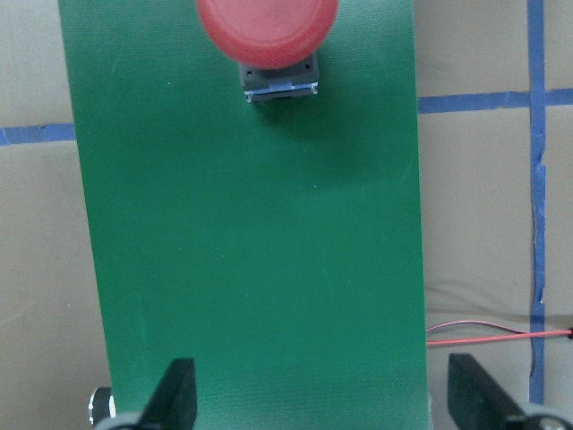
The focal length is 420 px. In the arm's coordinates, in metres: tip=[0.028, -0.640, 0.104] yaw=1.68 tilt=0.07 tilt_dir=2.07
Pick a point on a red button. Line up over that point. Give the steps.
Red button: pixel (263, 33)
Going straight down, the gripper lands at: (310, 335)
Gap right in the picture ~ -0.018 m
Gap up in the picture ~ 0.114 m
Picture right, in the arm's axes = (cos(yaw), sin(yaw)) = (cos(1.68), sin(1.68)) = (-0.109, 0.994)
Picture up, in the arm's axes = (-sin(yaw), cos(yaw)) = (-0.994, -0.109)
Move = gap right * picture right + gap up * picture up = -0.018 * (-0.109, 0.994) + 0.114 * (-0.994, -0.109) = (-0.111, -0.030) m
Goal = tip + move = (0.028, -0.640) + (-0.111, -0.030) = (-0.083, -0.670) m
Length of the move = sqrt((-0.111)**2 + (-0.030)**2) = 0.115 m
Lined up before moving (within 0.02 m)? 0.115 >= 0.02, so no
